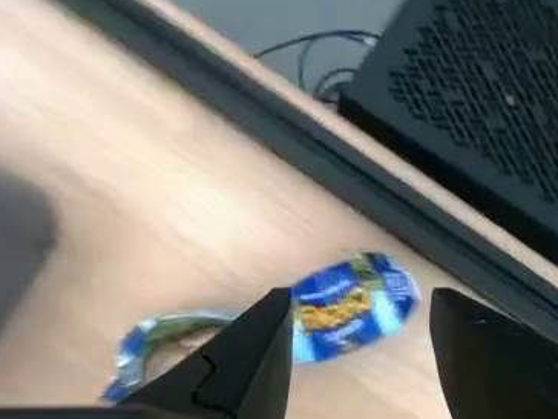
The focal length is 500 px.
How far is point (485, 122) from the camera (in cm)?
52.5
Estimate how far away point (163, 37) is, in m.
0.222
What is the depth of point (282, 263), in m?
0.225
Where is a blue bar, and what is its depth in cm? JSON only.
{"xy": [350, 301], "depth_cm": 19.9}
